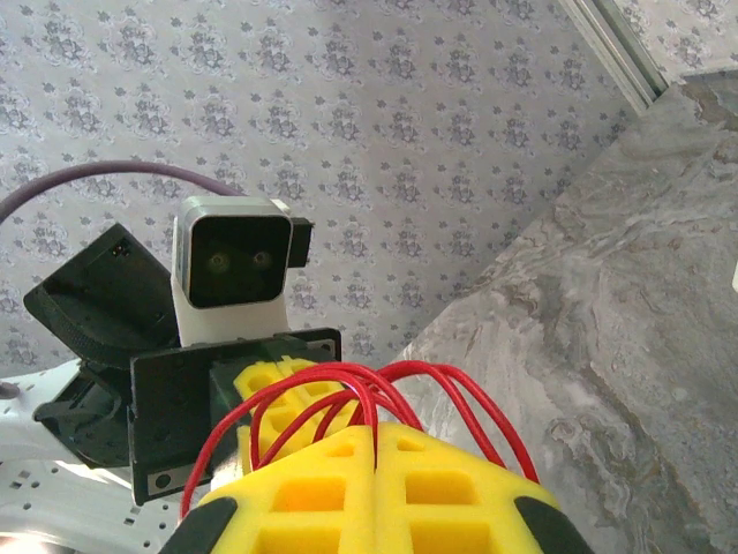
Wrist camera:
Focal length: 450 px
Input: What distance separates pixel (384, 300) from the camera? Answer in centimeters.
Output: 73.5 centimeters
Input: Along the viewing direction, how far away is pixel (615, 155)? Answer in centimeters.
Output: 61.5 centimeters
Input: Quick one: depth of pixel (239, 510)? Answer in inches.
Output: 2.4 inches
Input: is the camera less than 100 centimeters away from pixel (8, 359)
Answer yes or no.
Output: yes
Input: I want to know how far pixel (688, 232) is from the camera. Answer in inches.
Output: 17.0 inches
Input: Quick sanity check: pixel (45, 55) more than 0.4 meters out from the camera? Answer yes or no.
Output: yes
